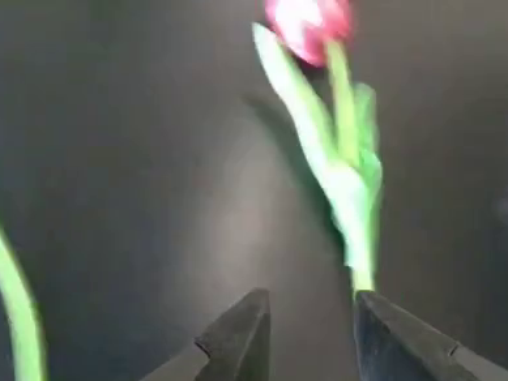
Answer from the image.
wrist image vertical delta from the tool axis to the dark red tulip ... 3.3 inches up
fingertip plane to the dark red tulip ... 5.2 inches
